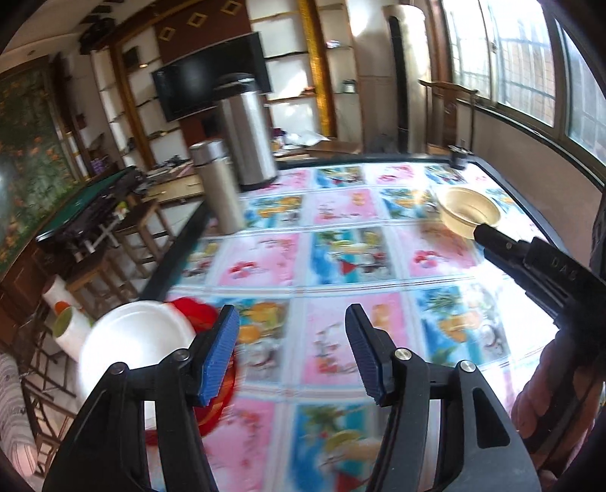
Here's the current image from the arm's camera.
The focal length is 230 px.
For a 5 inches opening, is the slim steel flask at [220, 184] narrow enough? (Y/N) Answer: Y
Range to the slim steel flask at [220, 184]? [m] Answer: ~0.403 metres
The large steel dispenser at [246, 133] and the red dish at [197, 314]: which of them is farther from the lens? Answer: the large steel dispenser
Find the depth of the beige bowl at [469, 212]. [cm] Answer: ~38.3 centimetres
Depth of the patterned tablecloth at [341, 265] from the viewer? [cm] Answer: ~35.1 centimetres
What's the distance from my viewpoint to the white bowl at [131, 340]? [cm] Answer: ~22.6 centimetres
